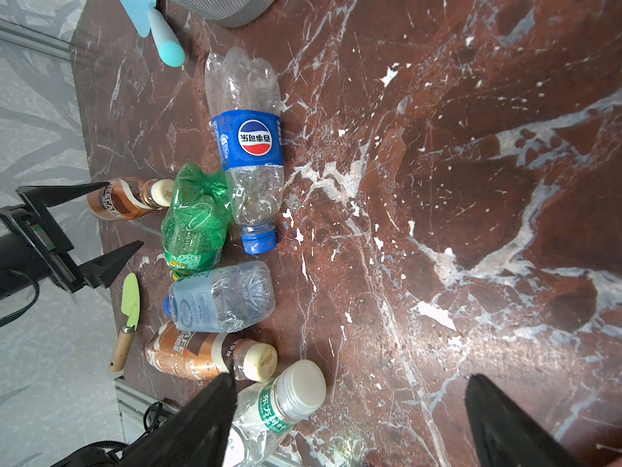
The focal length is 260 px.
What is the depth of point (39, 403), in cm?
52.8
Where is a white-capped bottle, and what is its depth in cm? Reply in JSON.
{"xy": [278, 402], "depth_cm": 22.2}
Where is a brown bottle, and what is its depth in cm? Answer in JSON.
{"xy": [130, 198], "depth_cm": 35.0}
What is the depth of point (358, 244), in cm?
21.0
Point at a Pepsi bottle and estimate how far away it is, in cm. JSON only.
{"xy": [241, 85], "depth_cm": 20.8}
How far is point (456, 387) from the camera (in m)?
0.178
